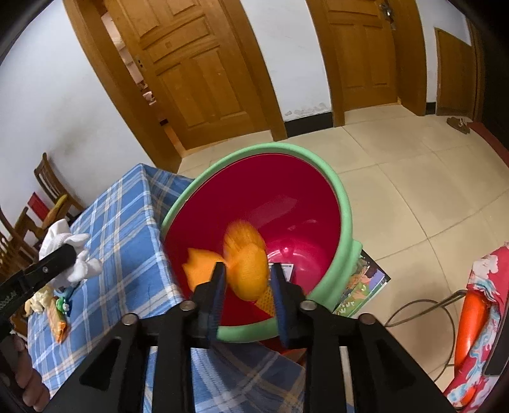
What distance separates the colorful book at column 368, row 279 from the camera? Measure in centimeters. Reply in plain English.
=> Somewhere near 34.6 centimetres.
